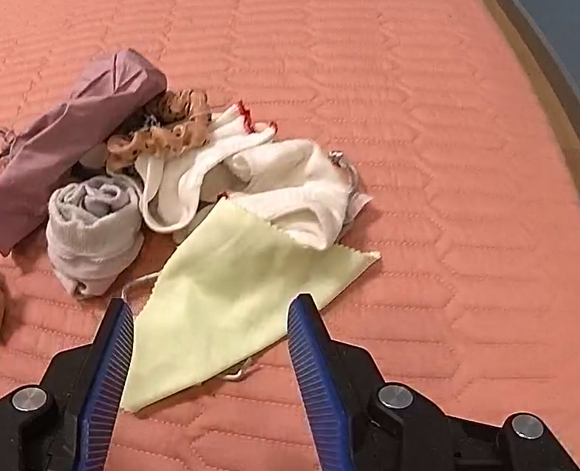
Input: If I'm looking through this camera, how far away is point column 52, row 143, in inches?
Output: 8.4 in or so.
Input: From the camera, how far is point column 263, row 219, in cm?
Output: Maybe 21.5 cm.
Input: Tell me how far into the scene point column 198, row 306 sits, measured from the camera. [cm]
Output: Depth: 21.8 cm.
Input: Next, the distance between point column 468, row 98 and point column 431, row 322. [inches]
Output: Looks like 6.6 in.
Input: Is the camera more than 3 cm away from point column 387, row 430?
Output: Yes.
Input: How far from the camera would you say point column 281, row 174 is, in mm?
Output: About 230 mm from the camera.
